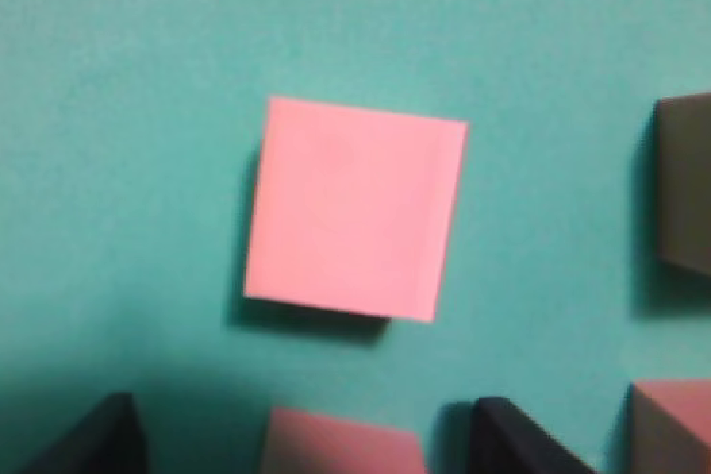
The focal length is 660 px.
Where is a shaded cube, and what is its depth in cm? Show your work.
Location: (698, 188)
Edge pixels: (696, 95), (696, 270)
Size in the image = 270 - 95 = 175 px
Real size ≈ 3.0 cm
Depth = focal length · real size / size in the image = 660 · 3.0 / 175 = 11.3 cm
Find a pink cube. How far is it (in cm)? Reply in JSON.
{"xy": [684, 465], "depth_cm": 11.4}
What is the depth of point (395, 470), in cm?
11.8
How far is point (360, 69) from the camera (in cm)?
12.6
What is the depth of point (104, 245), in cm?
13.4
